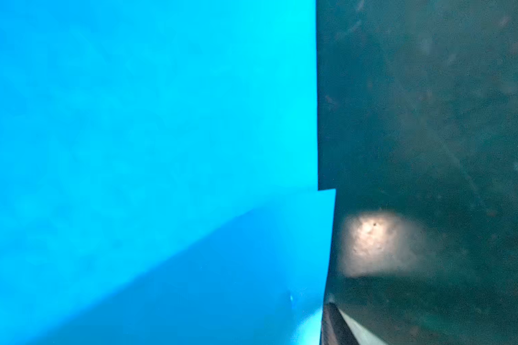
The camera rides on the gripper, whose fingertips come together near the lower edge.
Is the blue paper at [210, 328] less than 16 mm from the gripper's fingertips? (yes/no)
Answer: no
